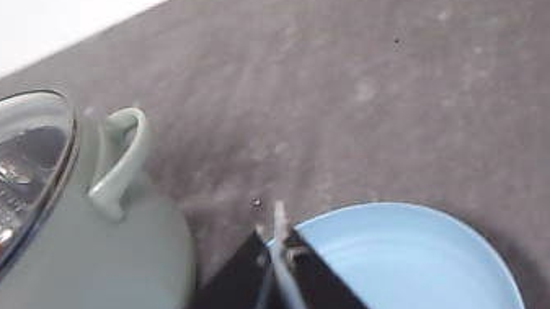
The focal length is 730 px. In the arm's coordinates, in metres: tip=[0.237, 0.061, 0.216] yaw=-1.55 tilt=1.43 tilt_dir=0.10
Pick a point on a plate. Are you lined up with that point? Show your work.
Plate: pixel (413, 262)
Where the gripper would land, going straight down: below the picture
Error right in the picture: about -0.023 m
Error up in the picture: about 0.191 m
Picture right, in the arm's axes = (cos(yaw), sin(yaw)) = (cos(-1.55), sin(-1.55)) = (0.021, -1.000)
Picture up, in the arm's axes = (-sin(yaw), cos(yaw)) = (1.000, 0.021)
Move = error right * picture right + error up * picture up = -0.023 * (0.021, -1.000) + 0.191 * (1.000, 0.021) = (0.191, 0.027) m
Goal = tip + move = (0.237, 0.061) + (0.191, 0.027) = (0.428, 0.088) m
Distance to move = sqrt(0.191^2 + 0.027^2) = 0.193 m
Lined up (within 0.02 m)? 0.193 >= 0.02, so no
